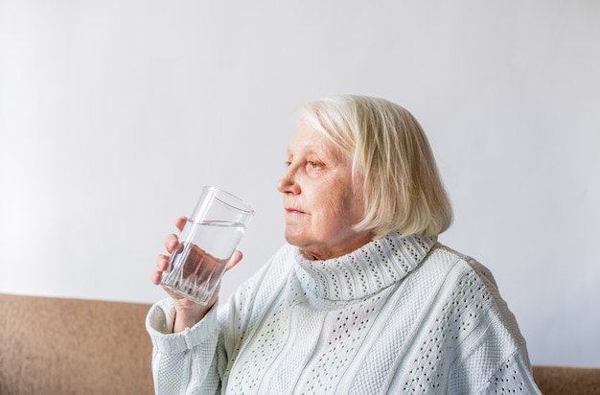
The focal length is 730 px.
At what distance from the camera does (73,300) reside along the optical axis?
2.35m

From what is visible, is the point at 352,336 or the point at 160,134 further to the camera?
the point at 160,134

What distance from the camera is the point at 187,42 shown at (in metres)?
2.33

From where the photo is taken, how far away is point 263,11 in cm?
228

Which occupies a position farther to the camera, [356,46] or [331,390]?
[356,46]

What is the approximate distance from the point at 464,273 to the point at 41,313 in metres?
1.55

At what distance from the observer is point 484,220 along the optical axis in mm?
2156

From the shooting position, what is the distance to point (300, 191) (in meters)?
1.36

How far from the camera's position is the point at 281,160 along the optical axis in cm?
230

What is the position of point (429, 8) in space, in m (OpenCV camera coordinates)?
(0.39, -0.57, 2.18)

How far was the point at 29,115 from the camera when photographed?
7.84 ft

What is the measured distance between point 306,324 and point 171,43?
4.15 feet

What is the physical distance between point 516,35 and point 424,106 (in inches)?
13.1

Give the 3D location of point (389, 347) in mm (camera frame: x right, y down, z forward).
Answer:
(158, 264, 1279)

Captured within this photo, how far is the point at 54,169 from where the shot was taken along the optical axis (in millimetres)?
2387

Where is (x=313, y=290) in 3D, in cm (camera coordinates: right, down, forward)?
(3, 18, 143)

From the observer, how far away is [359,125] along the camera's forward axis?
135 centimetres

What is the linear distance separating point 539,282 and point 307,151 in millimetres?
1073

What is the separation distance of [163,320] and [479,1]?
1358 millimetres

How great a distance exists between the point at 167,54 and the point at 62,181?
540 millimetres
